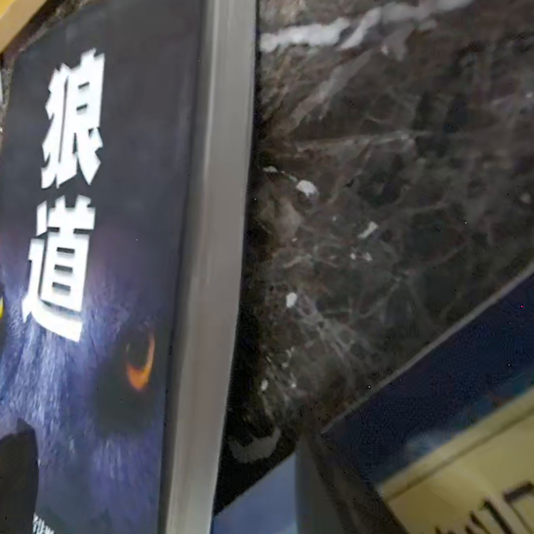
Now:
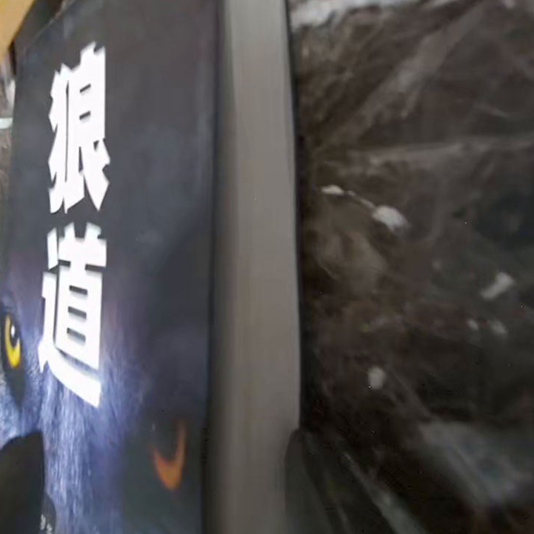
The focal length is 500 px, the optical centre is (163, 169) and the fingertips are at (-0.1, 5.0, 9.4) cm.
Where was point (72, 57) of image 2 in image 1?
[72, 58]
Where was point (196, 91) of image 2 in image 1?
[180, 93]
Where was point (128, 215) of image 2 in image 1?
[116, 187]
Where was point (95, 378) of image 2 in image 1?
[77, 320]
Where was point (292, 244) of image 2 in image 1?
[243, 208]
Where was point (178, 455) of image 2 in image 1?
[147, 363]
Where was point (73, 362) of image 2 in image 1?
[57, 309]
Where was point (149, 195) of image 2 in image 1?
[135, 172]
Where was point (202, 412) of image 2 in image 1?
[169, 327]
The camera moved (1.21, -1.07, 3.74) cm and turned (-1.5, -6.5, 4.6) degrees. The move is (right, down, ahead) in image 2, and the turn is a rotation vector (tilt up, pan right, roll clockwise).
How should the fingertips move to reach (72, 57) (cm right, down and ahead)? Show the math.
Match in image 1: (72, 58)
Lens distortion: small
Corrected for the turn = (72, 58) rotated by (1.5, 6.5, -4.6) degrees = (120, 51)
Parallax in x = 120 − 72 = 48 px
Pixels from centre = 120 − 163 = -43 px
Depth = (focal length × move right − pixels from centre × move ahead) / parallax = (500 × 1.21 − (-43) × 3.74) / 48 = (605 − (-160.82)) / 48 = 765.82 / 48 = 16.0 cm
Right of the camera ≈ -2.9 cm
Down from the camera ≈ -3.4 cm
Offset = (right, down, depth) − fingertips = (-2.9, -3.4, 16.0) − (-0.1, 5.0, 9.4) = (-2.8, -8.4, 6.6) cm
Between the fingers? no
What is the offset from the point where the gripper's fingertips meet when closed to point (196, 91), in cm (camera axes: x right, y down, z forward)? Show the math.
Match in image 1: (180, 93)
Lens distortion: small
Corrected for the turn = (180, 93) rotated by (1.5, 6.5, -4.6) degrees = (231, 75)
Parallax in x = 231 − 196 = 35 px
Pixels from centre = 231 − 163 = 68 px
Depth = (focal length × move right − pixels from centre × move ahead) / parallax = (500 × 1.21 − 68 × 3.74) / 35 = (605 − 254.32) / 35 = 350.68 / 35 = 10.0 cm
Right of the camera = (x − centre x) × depth / focal length = (196 − 163) × 10.0 / 500 = 0.7 cm
Down from the camera = (y − centre y) × depth / focal length = (91 − 169) × 10.0 / 500 = -1.6 cm
Offset = (right, down, depth) − fingertips = (0.7, -1.6, 10.0) − (-0.1, 5.0, 9.4) = (0.8, -6.6, 0.6) cm
Between the fingers? no
